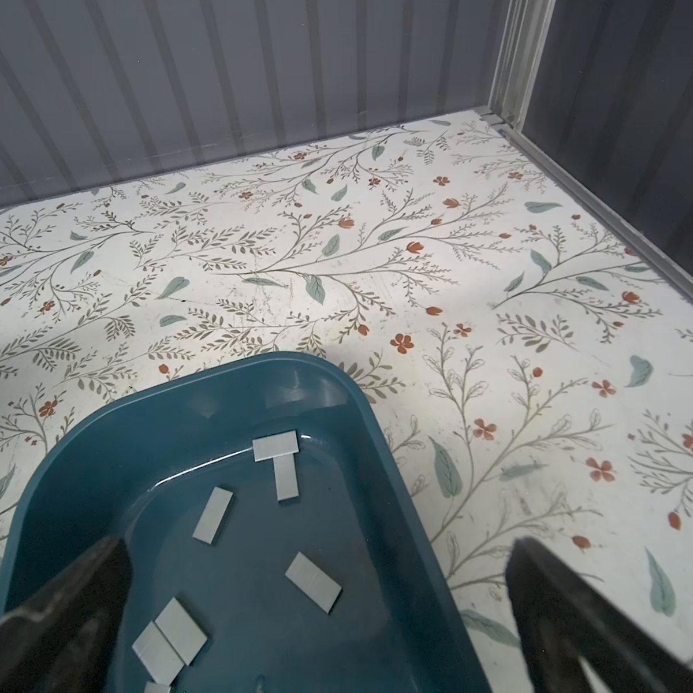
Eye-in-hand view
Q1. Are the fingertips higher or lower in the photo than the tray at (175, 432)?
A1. lower

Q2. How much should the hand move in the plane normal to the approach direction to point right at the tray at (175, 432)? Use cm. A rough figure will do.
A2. left by 8cm and down by 6cm

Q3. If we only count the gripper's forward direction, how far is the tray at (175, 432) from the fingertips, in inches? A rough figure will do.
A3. 4in

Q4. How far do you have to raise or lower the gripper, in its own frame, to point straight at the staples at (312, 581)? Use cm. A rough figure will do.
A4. down by 10cm

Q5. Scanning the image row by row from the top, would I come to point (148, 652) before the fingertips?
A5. no

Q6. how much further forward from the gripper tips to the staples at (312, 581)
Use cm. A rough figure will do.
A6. 6cm

